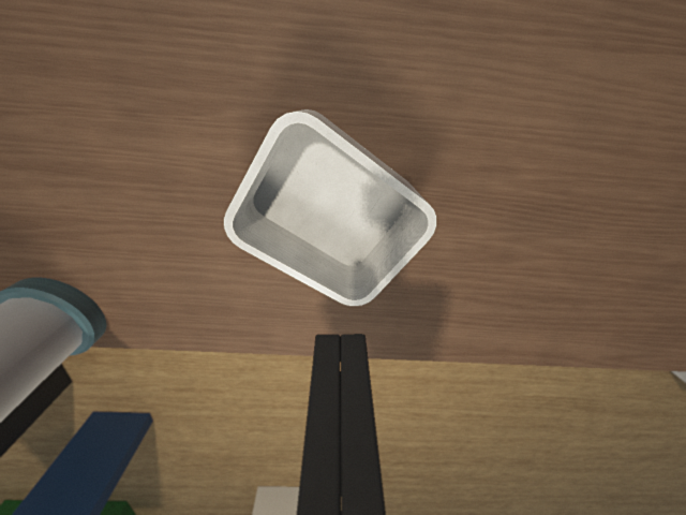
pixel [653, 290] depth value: 11.5 inches.
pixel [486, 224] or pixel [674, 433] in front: Pixel [486, 224].
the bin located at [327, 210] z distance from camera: 9.3 inches.
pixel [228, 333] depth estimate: 12.1 inches.
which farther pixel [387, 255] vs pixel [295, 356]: Pixel [295, 356].
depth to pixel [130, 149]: 8.4 inches.
